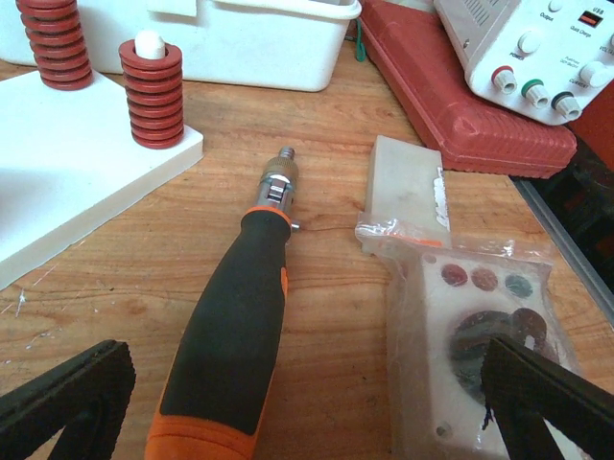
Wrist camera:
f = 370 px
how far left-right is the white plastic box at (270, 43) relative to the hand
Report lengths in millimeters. Left: 30 millimeters
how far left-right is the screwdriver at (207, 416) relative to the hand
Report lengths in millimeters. Left: 30 millimeters
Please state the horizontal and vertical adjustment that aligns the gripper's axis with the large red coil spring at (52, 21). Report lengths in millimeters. Left: 143 millimeters, up: 83 millimeters
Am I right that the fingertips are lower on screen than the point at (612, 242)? Yep
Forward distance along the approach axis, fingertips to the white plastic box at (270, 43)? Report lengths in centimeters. 23.6 centimeters
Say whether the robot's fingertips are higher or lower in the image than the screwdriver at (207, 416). Higher
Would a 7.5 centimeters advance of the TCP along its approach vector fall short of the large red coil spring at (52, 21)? Yep
